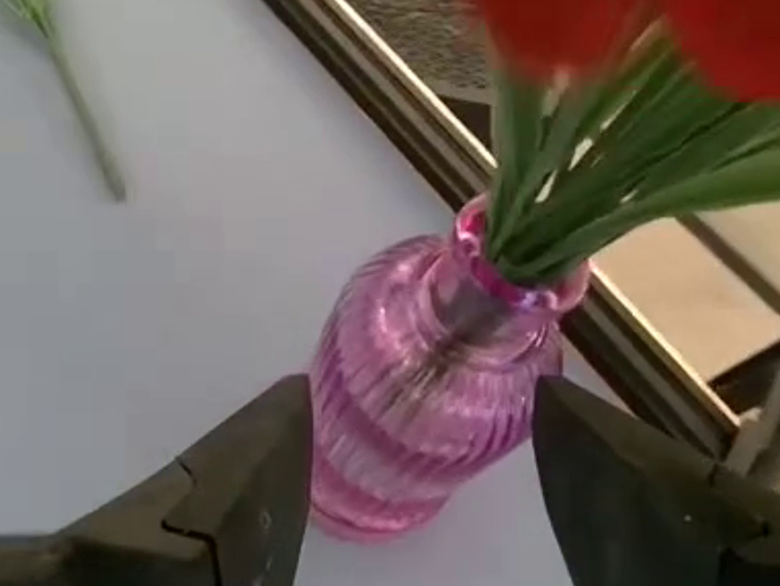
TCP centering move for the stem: 11 centimeters to the left, then 1 centimeter up
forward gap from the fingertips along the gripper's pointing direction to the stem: 17 centimeters
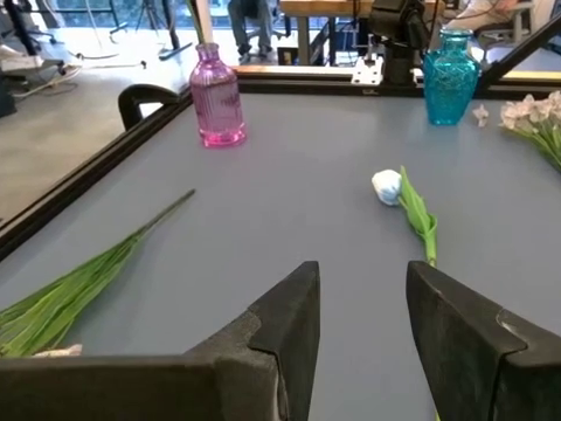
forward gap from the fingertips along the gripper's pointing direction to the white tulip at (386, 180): 29 centimeters
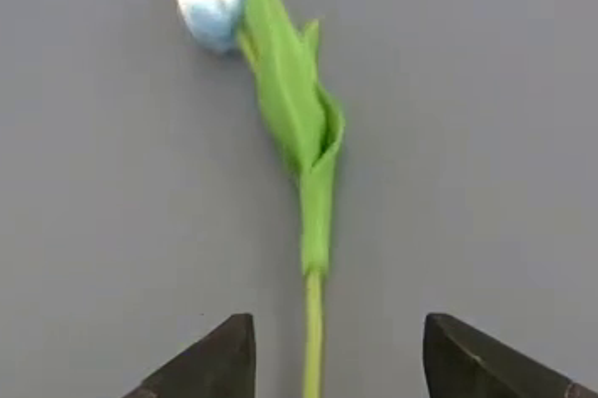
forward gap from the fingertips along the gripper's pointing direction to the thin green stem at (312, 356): 3 centimeters
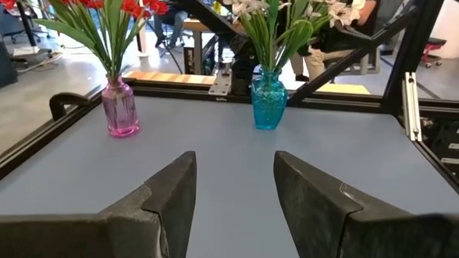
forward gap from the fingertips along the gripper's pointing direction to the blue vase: 39 centimeters
